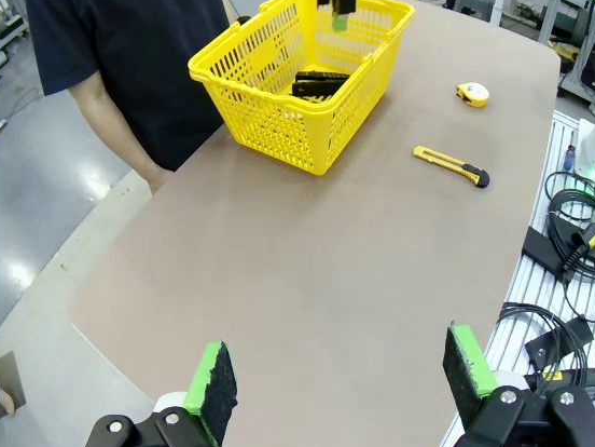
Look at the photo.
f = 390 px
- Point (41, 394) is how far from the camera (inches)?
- 50.8 inches
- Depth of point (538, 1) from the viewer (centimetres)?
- 249.5 centimetres
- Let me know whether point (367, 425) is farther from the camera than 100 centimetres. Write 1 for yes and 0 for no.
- 0
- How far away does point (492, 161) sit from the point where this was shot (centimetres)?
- 64.9 centimetres
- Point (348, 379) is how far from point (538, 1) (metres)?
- 3.519 metres
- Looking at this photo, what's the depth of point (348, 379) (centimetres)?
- 47.7 centimetres
